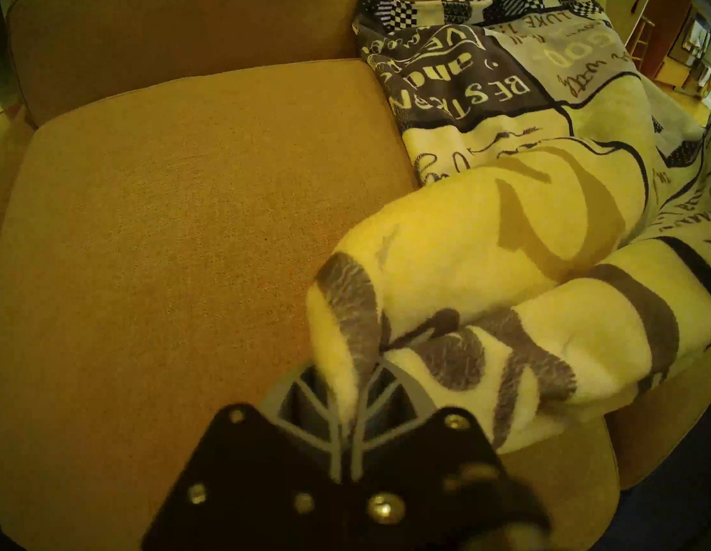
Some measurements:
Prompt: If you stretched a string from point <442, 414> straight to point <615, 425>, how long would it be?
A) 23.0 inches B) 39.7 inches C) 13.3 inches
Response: C

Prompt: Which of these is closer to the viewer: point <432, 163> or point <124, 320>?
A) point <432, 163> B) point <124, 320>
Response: B

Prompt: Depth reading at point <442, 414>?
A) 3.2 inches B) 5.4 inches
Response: A

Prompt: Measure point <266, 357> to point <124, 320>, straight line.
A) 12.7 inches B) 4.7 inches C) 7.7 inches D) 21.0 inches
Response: B

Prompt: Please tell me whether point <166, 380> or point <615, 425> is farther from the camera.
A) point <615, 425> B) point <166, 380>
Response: A

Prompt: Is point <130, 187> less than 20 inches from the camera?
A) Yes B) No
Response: A

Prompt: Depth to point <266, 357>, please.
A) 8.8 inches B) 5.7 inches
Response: A

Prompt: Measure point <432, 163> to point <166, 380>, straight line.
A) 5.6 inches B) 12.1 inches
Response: B

